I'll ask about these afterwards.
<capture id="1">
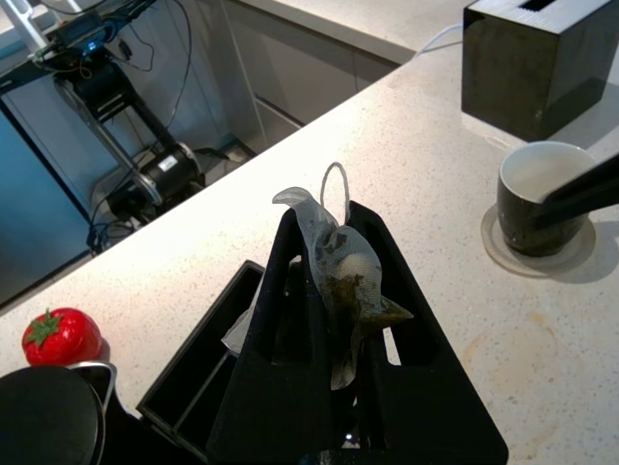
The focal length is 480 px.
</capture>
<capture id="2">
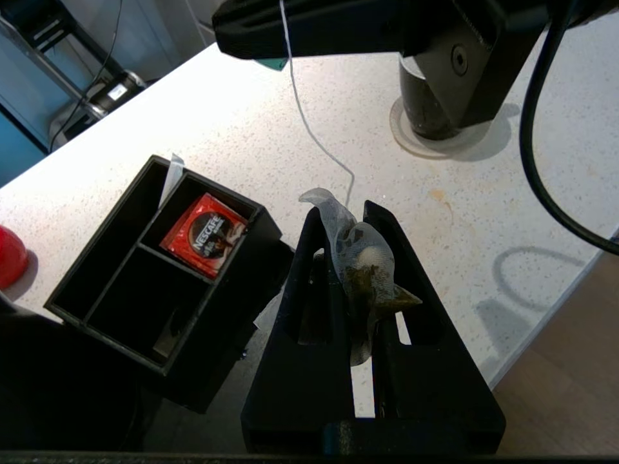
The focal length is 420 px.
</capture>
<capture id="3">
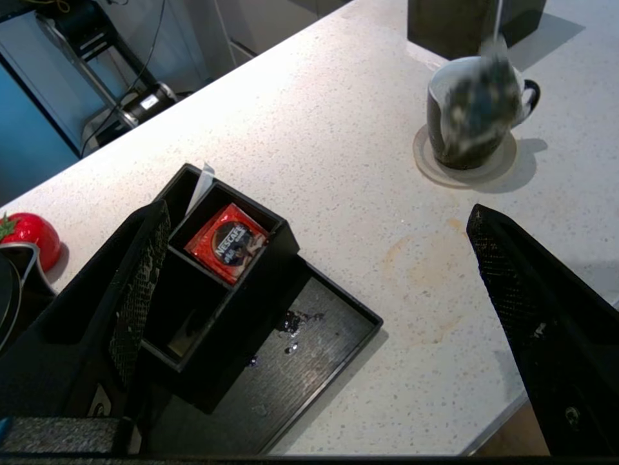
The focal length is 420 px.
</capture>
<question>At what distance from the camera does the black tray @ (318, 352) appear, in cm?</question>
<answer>about 39.6 cm</answer>
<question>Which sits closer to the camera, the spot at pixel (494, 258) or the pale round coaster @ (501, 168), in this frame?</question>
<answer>the spot at pixel (494, 258)</answer>
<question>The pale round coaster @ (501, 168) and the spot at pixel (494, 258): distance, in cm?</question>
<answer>about 40.8 cm</answer>
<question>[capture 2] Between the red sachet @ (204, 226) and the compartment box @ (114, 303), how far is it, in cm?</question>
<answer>about 10.3 cm</answer>
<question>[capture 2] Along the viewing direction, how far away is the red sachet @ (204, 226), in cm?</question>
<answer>about 39.7 cm</answer>
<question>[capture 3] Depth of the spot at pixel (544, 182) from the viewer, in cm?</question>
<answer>about 46.3 cm</answer>
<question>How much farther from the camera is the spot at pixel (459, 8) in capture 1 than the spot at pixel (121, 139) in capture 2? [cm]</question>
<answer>30.2 cm</answer>
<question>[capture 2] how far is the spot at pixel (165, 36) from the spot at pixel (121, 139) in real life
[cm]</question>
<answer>about 130.0 cm</answer>
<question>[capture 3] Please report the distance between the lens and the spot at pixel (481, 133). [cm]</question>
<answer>about 42.6 cm</answer>
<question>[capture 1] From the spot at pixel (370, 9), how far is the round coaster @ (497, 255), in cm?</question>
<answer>about 62.9 cm</answer>
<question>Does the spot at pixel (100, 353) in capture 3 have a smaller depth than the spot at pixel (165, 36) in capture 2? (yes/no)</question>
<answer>yes</answer>
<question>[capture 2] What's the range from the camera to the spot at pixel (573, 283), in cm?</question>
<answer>about 37.1 cm</answer>
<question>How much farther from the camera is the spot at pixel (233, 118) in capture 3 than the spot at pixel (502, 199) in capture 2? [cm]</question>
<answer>18.0 cm</answer>
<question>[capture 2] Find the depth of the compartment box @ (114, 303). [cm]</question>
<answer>about 36.1 cm</answer>
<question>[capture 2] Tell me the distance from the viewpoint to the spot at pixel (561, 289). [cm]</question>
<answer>about 36.8 cm</answer>
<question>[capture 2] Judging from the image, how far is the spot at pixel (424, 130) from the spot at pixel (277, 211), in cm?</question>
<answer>about 18.4 cm</answer>
